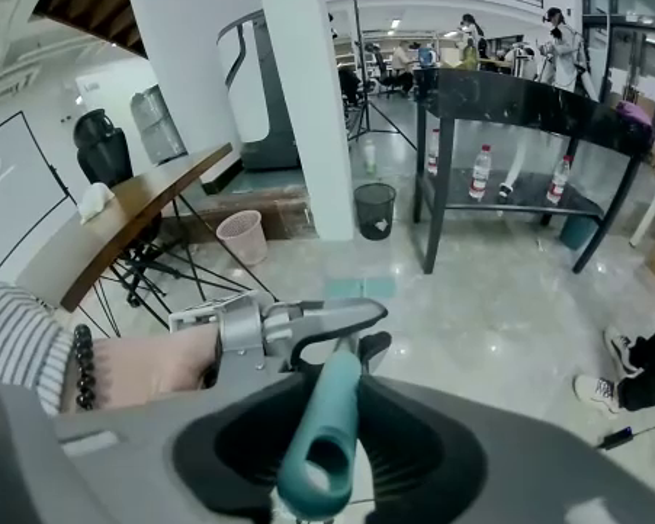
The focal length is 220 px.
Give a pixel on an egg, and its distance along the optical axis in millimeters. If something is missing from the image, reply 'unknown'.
unknown
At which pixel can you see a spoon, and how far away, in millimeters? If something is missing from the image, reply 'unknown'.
unknown
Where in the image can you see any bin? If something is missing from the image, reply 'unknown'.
(x=375, y=211)
